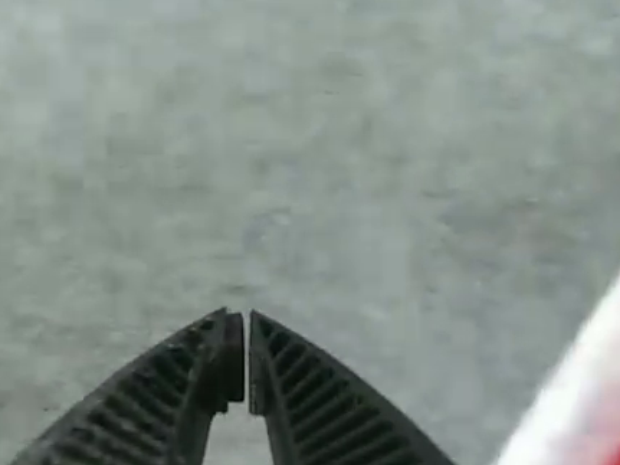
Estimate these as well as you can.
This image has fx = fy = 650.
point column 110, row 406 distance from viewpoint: 10.2 centimeters.
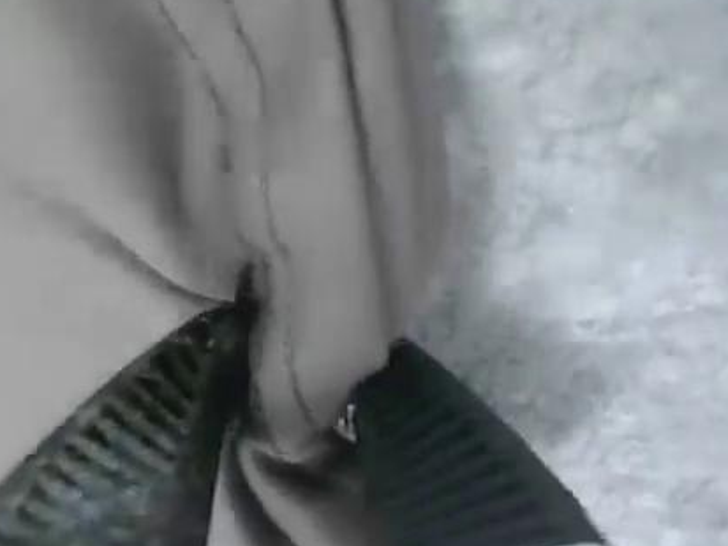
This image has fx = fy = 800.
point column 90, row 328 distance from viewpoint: 13.1 centimeters.
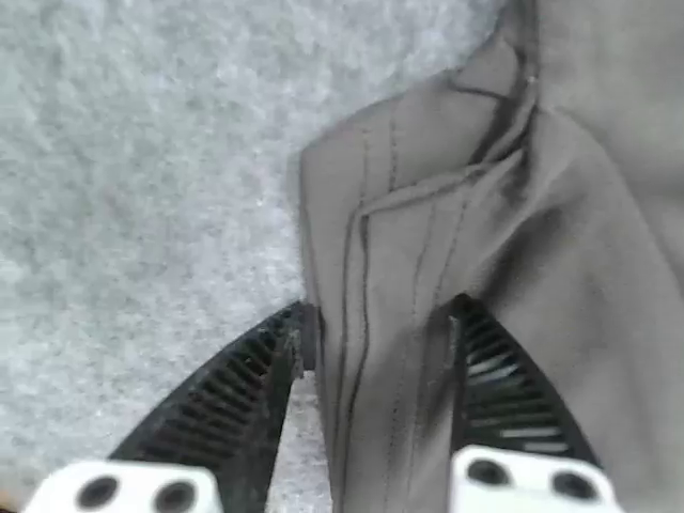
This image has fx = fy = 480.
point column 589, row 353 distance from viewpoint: 11.8 centimeters.
